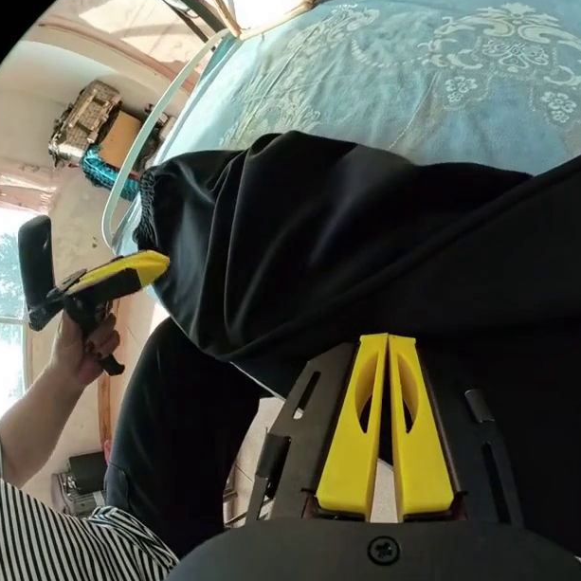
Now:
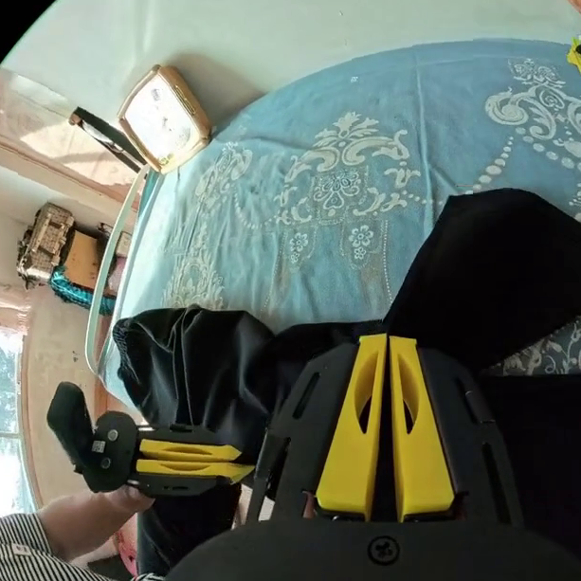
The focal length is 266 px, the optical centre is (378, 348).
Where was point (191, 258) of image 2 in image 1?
[272, 99]
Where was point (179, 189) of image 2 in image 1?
[263, 47]
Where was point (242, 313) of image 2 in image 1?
[350, 146]
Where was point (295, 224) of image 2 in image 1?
[454, 68]
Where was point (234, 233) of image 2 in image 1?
[348, 71]
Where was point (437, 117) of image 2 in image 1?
out of view
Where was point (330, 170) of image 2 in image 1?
[503, 36]
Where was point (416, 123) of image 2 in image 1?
out of view
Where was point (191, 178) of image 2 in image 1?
[283, 36]
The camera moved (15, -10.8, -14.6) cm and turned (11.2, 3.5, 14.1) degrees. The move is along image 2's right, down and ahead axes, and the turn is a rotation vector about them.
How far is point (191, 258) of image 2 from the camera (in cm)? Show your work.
In image 1: (272, 99)
Lens distortion: too large to triangulate
Depth by eye ≈ 57.2 cm
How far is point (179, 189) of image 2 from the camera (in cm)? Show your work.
In image 1: (263, 47)
Lens distortion: too large to triangulate
Depth by eye ≈ 69.3 cm
